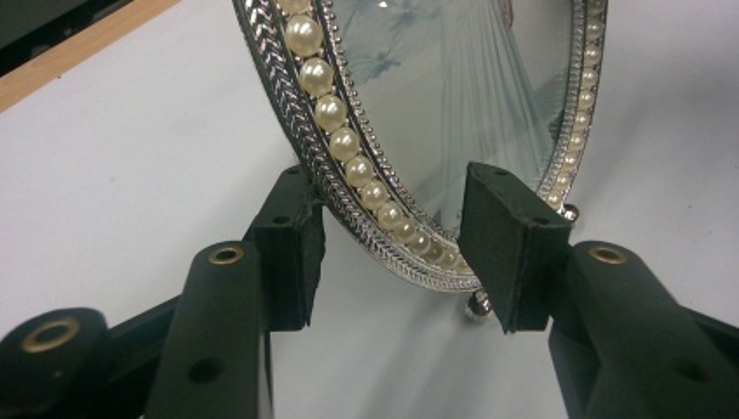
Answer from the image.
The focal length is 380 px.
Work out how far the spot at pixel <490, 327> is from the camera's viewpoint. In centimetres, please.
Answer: 14.3 centimetres
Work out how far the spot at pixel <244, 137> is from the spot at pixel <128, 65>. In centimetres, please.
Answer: 13.8 centimetres
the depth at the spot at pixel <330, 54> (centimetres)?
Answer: 7.6 centimetres
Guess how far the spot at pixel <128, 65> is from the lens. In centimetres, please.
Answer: 27.9 centimetres
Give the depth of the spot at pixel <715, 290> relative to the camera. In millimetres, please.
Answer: 143 millimetres
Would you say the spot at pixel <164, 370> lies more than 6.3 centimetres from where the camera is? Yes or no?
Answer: No
